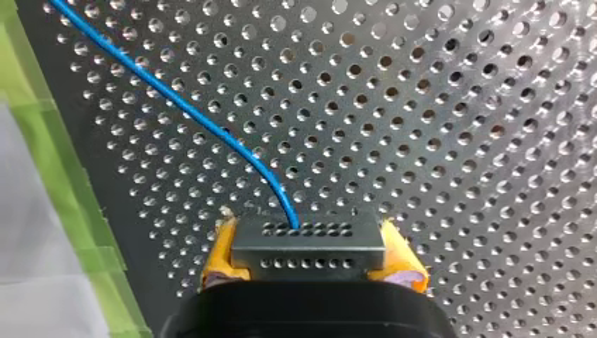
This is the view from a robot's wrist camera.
Query: grey connector visible? Return a boolean.
Result: true
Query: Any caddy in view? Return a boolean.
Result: false
Query: Who's closer to the camera, pixel (328, 228) or pixel (479, 144)?
Result: pixel (328, 228)
Query: How far away from the viewer does pixel (530, 295) sit?
Result: 323 mm
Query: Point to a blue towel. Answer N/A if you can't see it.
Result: N/A
